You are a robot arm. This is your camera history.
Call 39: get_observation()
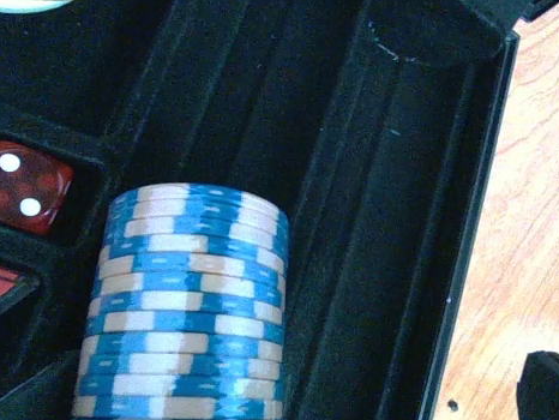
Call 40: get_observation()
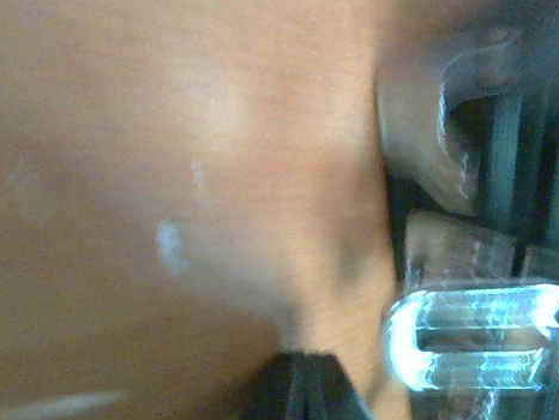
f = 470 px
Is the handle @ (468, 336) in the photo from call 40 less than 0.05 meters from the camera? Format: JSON {"result": false}
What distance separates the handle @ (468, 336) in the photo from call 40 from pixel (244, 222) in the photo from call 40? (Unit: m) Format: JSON {"result_m": 0.052}
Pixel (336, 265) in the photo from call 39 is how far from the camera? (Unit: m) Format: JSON {"result_m": 0.143}
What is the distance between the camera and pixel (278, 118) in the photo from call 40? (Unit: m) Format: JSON {"result_m": 0.074}
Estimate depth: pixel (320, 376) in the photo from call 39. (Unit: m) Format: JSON {"result_m": 0.136}
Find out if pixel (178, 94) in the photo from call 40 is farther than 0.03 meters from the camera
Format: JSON {"result": true}
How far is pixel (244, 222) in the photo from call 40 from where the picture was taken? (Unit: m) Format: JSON {"result_m": 0.074}
